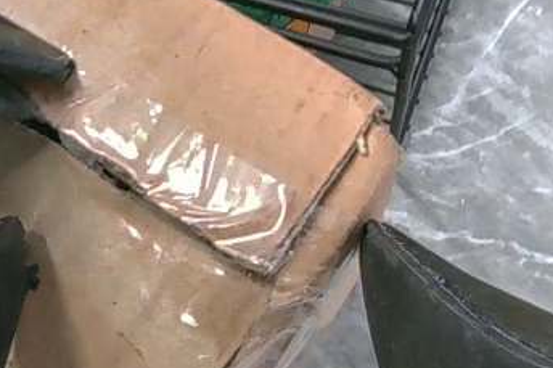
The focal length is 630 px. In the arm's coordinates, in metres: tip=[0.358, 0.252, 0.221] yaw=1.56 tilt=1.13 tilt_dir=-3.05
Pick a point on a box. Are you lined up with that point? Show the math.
Box: at (217, 172)
Going straight down, the gripper lands at: (190, 235)
Gap right in the image ≈ 0.010 m
Gap up in the image ≈ 0.012 m
Image right, in the arm's axes = (cos(yaw), sin(yaw)) = (cos(1.56), sin(1.56)) = (0.011, 1.000)
Image up, in the arm's axes = (-sin(yaw), cos(yaw)) = (-1.000, 0.011)
Move = gap right × image right + gap up × image up = 0.010 × (0.011, 1.000) + 0.012 × (-1.000, 0.011) = (-0.012, 0.010) m
New position = tip + move = (0.358, 0.252) + (-0.012, 0.010) = (0.346, 0.262) m
Distance to move = √((-0.012)² + 0.010²) = 0.016 m
Lined up (within 0.02 m)? 0.016 < 0.02, so yes
